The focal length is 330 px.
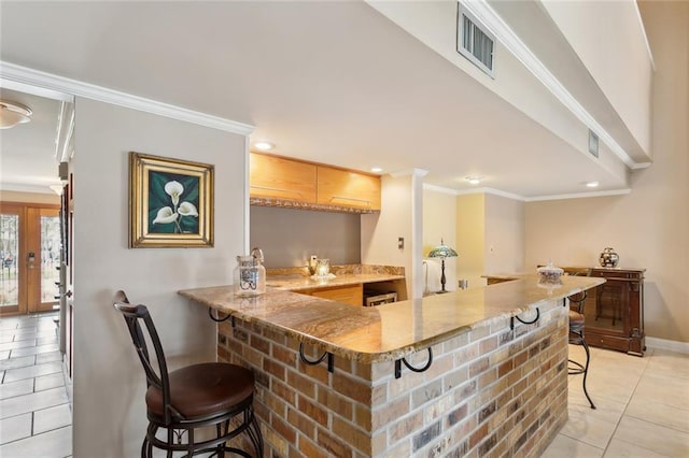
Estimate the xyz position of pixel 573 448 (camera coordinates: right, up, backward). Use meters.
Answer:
(1.43, -1.38, -2.08)

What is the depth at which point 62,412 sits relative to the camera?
8.44 feet

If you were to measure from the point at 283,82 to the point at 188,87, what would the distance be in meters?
0.49

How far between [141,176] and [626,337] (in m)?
5.16

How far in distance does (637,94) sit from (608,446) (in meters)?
3.25

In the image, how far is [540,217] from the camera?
5.43 meters

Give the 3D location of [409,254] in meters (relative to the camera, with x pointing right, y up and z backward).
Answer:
(0.72, -0.28, -3.70)

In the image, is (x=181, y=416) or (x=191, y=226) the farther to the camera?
(x=191, y=226)

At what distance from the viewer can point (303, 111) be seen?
1.95 metres

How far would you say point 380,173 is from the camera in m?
3.82

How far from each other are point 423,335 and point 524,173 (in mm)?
3407

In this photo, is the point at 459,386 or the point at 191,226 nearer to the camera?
the point at 459,386

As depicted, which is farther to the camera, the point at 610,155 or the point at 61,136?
the point at 610,155

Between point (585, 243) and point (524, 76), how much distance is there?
4.05 meters

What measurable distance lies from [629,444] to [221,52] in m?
3.25

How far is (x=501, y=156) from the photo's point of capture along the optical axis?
297 centimetres

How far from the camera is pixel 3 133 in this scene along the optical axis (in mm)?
2850

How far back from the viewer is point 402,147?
2.73m

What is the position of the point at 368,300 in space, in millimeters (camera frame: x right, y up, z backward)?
(258, -764, -3545)

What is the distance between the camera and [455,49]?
1.38 meters

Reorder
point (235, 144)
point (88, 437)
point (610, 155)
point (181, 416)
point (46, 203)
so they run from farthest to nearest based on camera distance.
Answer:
point (46, 203) → point (610, 155) → point (235, 144) → point (88, 437) → point (181, 416)

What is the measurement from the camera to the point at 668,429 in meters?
2.33

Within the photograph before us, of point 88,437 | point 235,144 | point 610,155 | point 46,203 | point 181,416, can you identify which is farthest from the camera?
point 46,203
